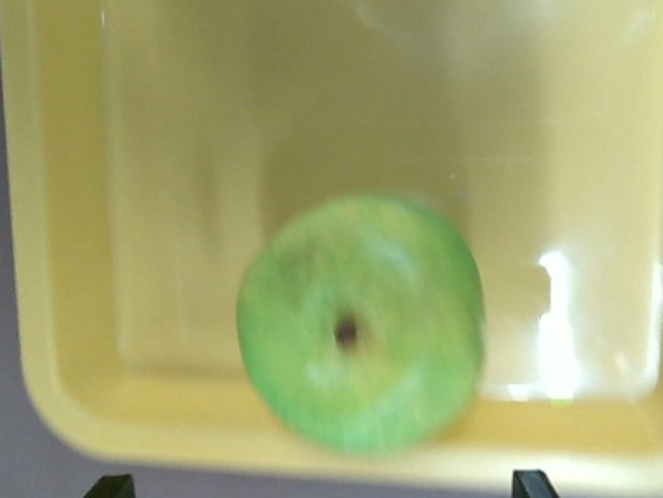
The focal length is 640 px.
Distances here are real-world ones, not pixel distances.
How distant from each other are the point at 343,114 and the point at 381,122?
1.5cm

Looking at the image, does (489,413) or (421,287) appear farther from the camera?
(489,413)

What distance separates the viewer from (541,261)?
0.231m

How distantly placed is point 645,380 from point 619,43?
0.121 m

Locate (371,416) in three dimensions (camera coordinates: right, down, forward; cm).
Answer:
(1.1, 4.7, 17.8)

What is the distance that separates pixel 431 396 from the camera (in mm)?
175

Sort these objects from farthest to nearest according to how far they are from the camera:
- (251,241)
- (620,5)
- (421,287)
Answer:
(251,241) → (620,5) → (421,287)

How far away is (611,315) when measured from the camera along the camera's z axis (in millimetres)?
227

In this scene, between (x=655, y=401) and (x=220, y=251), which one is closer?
(x=655, y=401)

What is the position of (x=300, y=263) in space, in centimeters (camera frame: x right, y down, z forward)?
(-0.8, 0.4, 18.2)

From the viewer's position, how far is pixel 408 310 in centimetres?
17.3

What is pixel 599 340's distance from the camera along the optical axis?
22.9 cm

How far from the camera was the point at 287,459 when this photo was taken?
233 millimetres

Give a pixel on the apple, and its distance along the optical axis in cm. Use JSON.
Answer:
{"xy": [358, 324], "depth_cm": 17.7}

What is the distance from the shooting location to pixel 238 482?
0.899ft

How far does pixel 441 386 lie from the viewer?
0.175 meters

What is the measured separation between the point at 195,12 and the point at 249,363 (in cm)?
14.2

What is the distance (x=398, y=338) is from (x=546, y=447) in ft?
0.272
